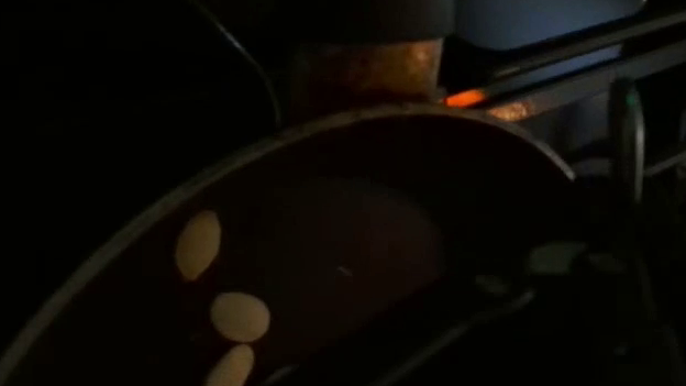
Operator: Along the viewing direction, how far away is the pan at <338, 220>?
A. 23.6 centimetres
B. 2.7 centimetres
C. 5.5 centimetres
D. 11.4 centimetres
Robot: A
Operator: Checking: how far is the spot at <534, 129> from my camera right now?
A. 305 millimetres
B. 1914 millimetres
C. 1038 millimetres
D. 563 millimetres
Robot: A
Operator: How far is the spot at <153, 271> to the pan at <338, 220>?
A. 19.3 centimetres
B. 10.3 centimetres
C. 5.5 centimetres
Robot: C
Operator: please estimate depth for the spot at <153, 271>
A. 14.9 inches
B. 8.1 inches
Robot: B
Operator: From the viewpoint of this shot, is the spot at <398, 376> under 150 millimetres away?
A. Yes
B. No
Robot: A
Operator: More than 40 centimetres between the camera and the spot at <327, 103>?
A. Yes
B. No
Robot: B
